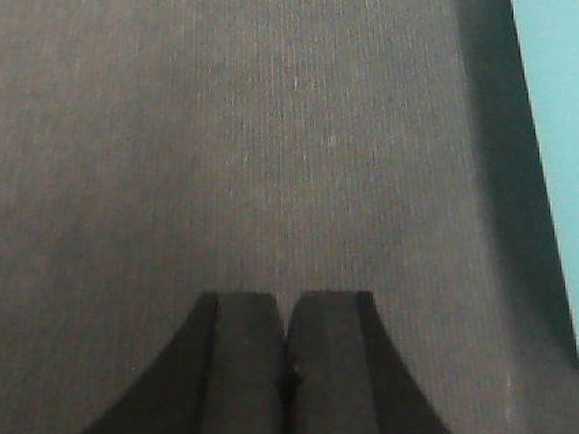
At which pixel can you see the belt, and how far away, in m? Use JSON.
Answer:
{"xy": [126, 93], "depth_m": 0.289}

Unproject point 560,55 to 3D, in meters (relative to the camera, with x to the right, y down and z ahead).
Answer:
(0.104, -0.062, 0.261)

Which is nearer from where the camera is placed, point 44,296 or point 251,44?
point 44,296

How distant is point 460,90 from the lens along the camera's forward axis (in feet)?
0.975

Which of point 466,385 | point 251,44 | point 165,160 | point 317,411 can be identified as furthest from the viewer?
point 251,44

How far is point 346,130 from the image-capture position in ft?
0.944

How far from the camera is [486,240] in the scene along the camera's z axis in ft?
0.901

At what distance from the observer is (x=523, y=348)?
0.262 meters

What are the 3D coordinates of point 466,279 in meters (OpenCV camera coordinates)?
(0.068, 0.024, 0.269)

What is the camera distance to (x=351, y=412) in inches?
3.16

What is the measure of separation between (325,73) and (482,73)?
0.070m

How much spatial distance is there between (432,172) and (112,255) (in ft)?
0.438

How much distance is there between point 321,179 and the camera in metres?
0.280

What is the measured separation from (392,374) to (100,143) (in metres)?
0.220

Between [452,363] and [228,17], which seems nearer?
[452,363]

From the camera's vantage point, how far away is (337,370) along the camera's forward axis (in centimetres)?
8.7

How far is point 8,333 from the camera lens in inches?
10.07

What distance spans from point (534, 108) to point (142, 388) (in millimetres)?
248
